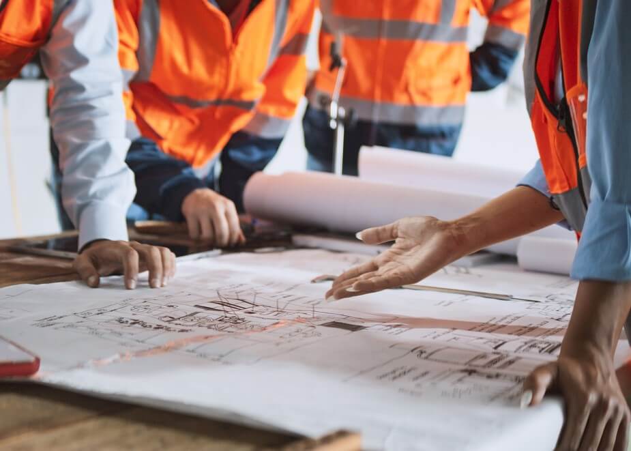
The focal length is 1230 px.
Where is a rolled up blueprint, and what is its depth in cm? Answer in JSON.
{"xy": [358, 205], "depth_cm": 146.4}
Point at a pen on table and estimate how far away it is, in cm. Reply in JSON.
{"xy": [442, 291], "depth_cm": 119.6}
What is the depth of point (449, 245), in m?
1.15
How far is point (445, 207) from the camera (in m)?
1.41
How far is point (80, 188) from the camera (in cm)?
135.0
